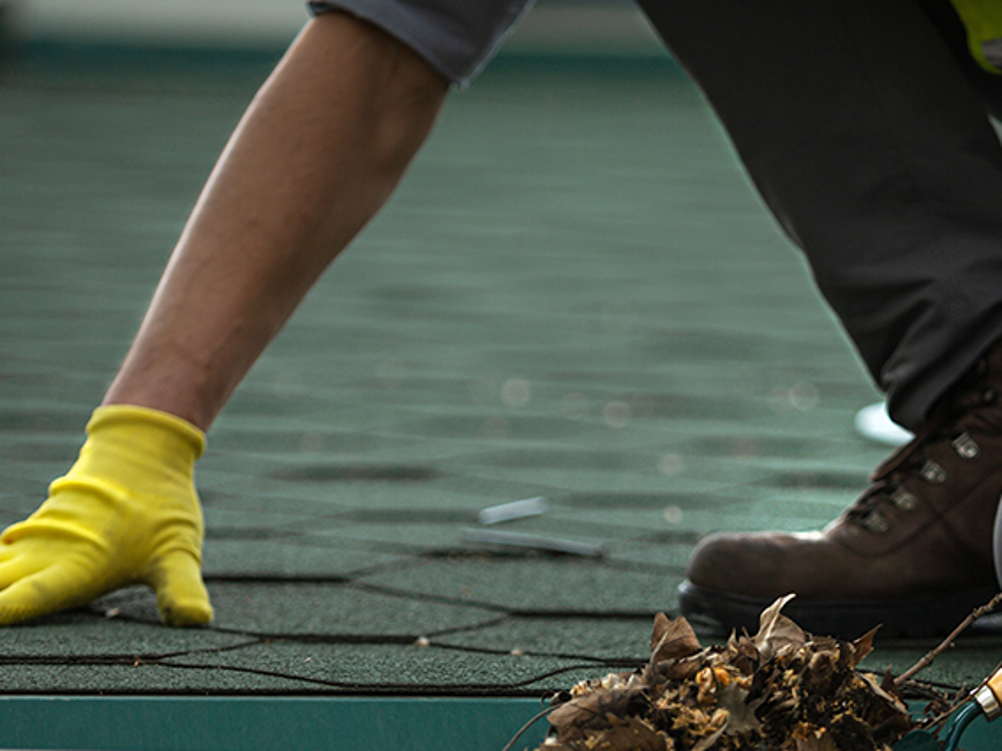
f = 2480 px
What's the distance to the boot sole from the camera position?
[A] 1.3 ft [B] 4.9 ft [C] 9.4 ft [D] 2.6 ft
[B] 4.9 ft
